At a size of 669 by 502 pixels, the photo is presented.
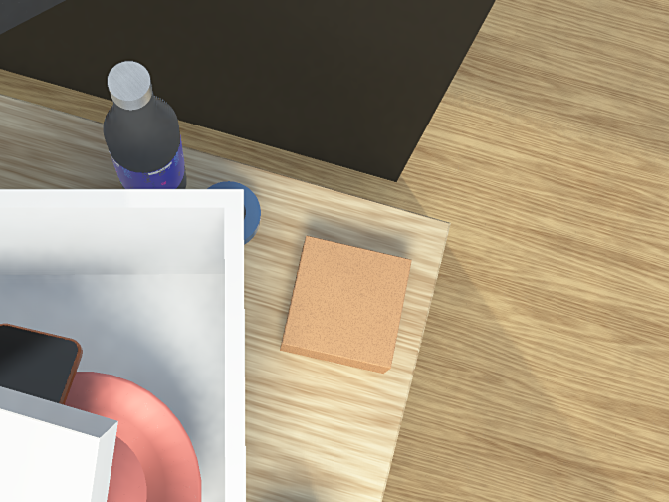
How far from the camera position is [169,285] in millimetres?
873

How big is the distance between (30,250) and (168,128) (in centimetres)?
15.3

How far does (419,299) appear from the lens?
89.7cm

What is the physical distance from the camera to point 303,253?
0.85 m

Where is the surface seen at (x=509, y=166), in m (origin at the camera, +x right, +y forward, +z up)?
(0.334, 1.855, 0.161)

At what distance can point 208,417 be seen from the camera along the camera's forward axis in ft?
2.78

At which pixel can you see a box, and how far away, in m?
(346, 305), 0.843 m

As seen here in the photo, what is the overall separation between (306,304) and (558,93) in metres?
1.21

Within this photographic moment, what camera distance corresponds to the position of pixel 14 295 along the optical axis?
0.86 metres

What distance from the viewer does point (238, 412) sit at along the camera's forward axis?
0.64 meters

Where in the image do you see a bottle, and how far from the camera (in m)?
(142, 132), 0.727 m

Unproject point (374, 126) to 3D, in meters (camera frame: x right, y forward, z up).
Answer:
(0.066, 1.597, 0.205)

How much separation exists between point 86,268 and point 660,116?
140.0 centimetres

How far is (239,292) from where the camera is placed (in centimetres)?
65.8

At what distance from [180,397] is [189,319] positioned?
71 millimetres

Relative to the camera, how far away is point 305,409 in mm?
862
